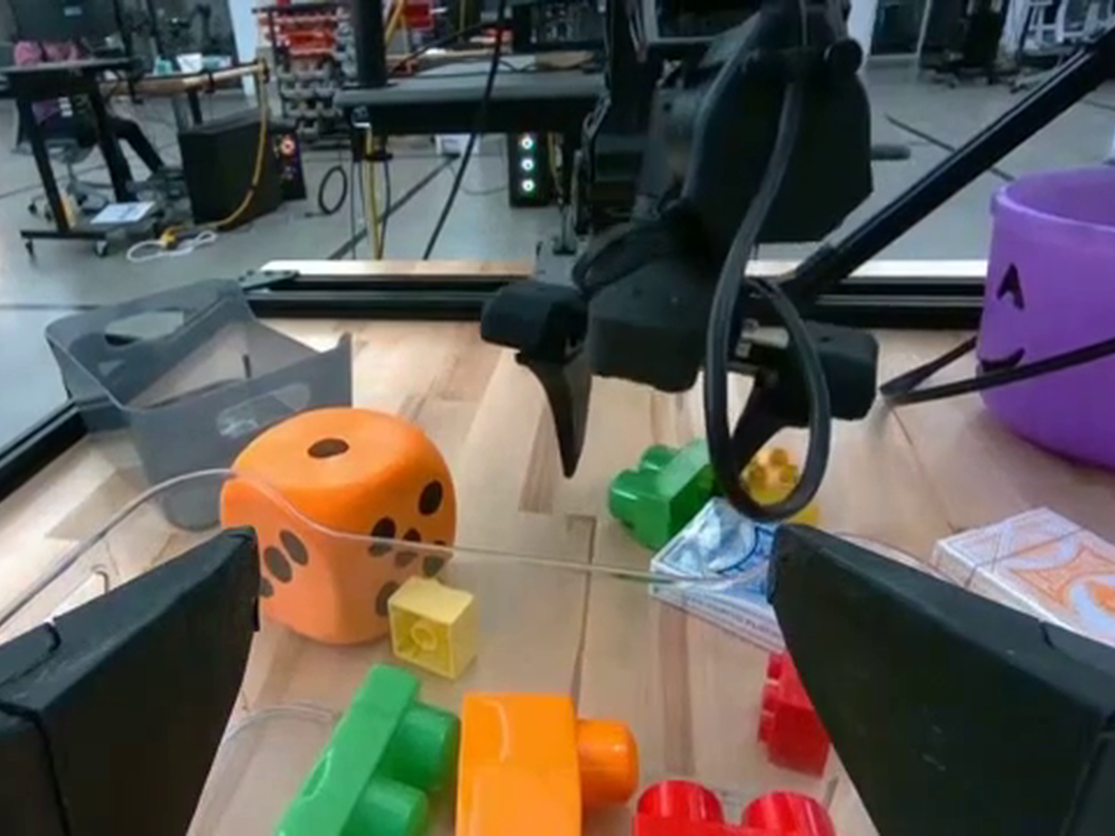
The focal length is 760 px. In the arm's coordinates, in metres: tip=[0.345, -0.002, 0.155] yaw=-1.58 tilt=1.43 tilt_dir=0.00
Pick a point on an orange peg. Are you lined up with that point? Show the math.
Orange peg: at (519, 755)
Spot straight below the gripper: below the picture
Gap right in the picture ≈ 0.002 m
Gap up in the picture ≈ 0.073 m
Picture right, in the arm's axes = (cos(yaw), sin(yaw)) = (cos(-1.58), sin(-1.58)) = (-0.009, -1.000)
Picture up, in the arm's axes = (-sin(yaw), cos(yaw)) = (1.000, -0.009)
Move = gap right · picture right + gap up · picture up = 0.002 · (-0.009, -1.000) + 0.073 · (1.000, -0.009) = (0.073, -0.003) m
Goal = tip + move = (0.345, -0.002) + (0.073, -0.003) = (0.418, -0.005) m
Length of the move = √(0.073² + (-0.003)²) = 0.073 m
Lined up (within 0.02 m)? 0.073 ≥ 0.02, so no
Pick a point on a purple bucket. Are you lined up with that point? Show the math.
Purple bucket: at (1095, 314)
Spot straight below the gripper: below the picture
Gap right in the picture ≈ 0.303 m
Gap up in the picture ≈ 0.263 m
Picture right, in the arm's axes = (cos(yaw), sin(yaw)) = (cos(-1.58), sin(-1.58)) = (-0.009, -1.000)
Picture up, in the arm's axes = (-sin(yaw), cos(yaw)) = (1.000, -0.009)
Move = gap right · picture right + gap up · picture up = 0.303 · (-0.009, -1.000) + 0.263 · (1.000, -0.009) = (0.260, -0.305) m
Goal = tip + move = (0.345, -0.002) + (0.260, -0.305) = (0.605, -0.307) m
Length of the move = √(0.260² + (-0.305)²) = 0.401 m
Lined up (within 0.02 m)? 0.401 ≥ 0.02, so no
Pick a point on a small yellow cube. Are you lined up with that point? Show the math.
Small yellow cube: at (426, 625)
Spot straight below the gripper: below the picture
Gap right in the picture ≈ -0.030 m
Gap up in the picture ≈ 0.146 m
Picture right, in the arm's axes = (cos(yaw), sin(yaw)) = (cos(-1.58), sin(-1.58)) = (-0.009, -1.000)
Picture up, in the arm's axes = (-sin(yaw), cos(yaw)) = (1.000, -0.009)
Move = gap right · picture right + gap up · picture up = -0.030 · (-0.009, -1.000) + 0.146 · (1.000, -0.009) = (0.146, 0.029) m
Goal = tip + move = (0.345, -0.002) + (0.146, 0.029) = (0.491, 0.027) m
Length of the move = √(0.146² + 0.029²) = 0.149 m
Lined up (within 0.02 m)? 0.149 ≥ 0.02, so no
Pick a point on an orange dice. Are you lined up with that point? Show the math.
Orange dice: at (333, 516)
Spot straight below the gripper: below the picture
Gap right in the picture ≈ -0.065 m
Gap up in the picture ≈ 0.163 m
Picture right, in the arm's axes = (cos(yaw), sin(yaw)) = (cos(-1.58), sin(-1.58)) = (-0.009, -1.000)
Picture up, in the arm's axes = (-sin(yaw), cos(yaw)) = (1.000, -0.009)
Move = gap right · picture right + gap up · picture up = -0.065 · (-0.009, -1.000) + 0.163 · (1.000, -0.009) = (0.164, 0.064) m
Goal = tip + move = (0.345, -0.002) + (0.164, 0.064) = (0.509, 0.062) m
Length of the move = √(0.164² + 0.064²) = 0.176 m
Lined up (within 0.02 m)? 0.176 ≥ 0.02, so no
